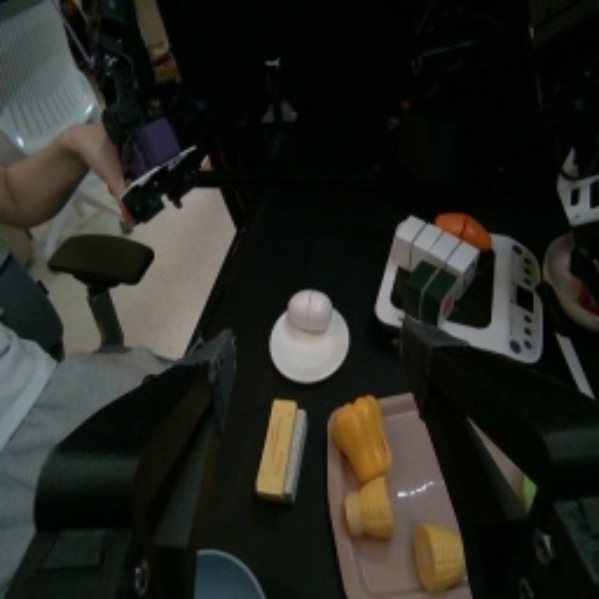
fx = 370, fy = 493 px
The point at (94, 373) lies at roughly 0.60 m from the camera.
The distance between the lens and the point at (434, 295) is 0.39 m.
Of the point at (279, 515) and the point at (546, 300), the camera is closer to the point at (279, 515).
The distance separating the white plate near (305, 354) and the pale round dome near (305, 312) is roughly 0.04 m.
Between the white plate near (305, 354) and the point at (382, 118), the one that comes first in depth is the white plate near (305, 354).
